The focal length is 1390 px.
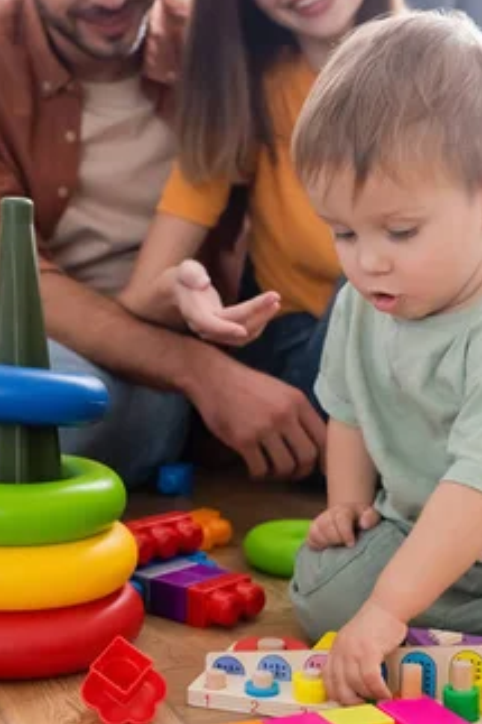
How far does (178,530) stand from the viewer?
1.42 m

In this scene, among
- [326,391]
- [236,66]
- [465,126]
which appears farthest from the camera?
[236,66]

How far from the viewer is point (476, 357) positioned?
1091 millimetres

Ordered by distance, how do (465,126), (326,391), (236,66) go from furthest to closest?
(236,66) > (326,391) > (465,126)

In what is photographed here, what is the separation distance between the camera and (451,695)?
3.30 ft

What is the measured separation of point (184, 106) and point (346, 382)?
51 centimetres

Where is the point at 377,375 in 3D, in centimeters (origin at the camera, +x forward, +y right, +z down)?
(119, 12, 1)

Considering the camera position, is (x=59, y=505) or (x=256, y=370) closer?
(x=59, y=505)

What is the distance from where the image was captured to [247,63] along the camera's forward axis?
159cm

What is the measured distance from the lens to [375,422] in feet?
3.93

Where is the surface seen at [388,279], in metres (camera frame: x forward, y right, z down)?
(1.06, 0.11, -0.06)

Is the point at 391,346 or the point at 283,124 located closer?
the point at 391,346

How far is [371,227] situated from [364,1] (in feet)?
2.09

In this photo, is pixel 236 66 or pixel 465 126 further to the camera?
pixel 236 66

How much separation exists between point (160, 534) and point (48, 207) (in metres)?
0.51

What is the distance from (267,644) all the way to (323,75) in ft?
1.51

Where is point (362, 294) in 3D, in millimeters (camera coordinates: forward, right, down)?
(1122, 98, -54)

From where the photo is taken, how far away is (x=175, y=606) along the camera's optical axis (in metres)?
1.29

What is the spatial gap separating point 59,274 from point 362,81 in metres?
0.67

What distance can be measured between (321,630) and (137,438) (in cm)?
52

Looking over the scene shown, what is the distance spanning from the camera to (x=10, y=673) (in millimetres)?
1119

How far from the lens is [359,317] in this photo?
47.6 inches

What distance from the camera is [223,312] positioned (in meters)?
1.34
